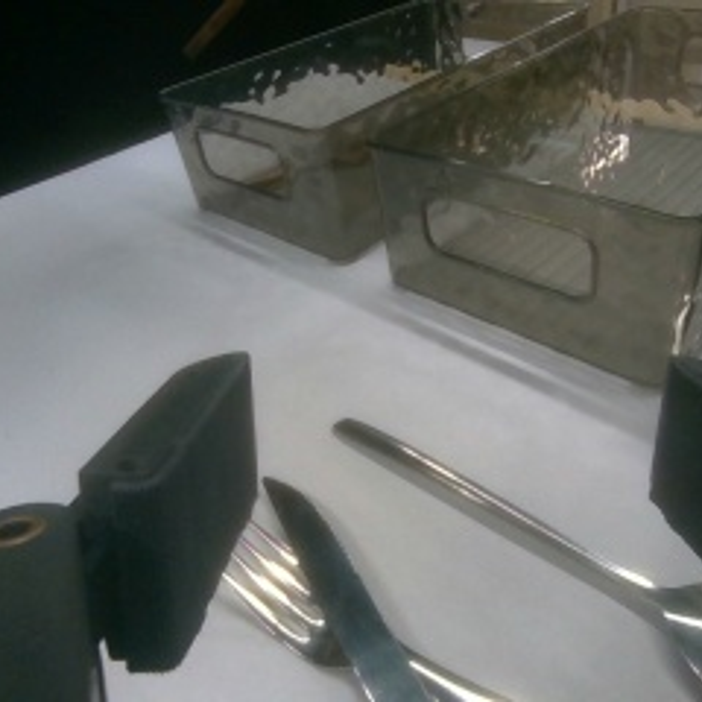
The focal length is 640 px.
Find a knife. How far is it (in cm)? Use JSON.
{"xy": [372, 650], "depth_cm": 17.3}
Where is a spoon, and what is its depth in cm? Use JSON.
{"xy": [691, 612], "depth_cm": 18.2}
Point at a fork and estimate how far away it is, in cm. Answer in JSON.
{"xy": [261, 574], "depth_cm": 20.7}
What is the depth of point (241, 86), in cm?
43.0
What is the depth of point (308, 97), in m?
0.48
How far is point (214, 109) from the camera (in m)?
0.35
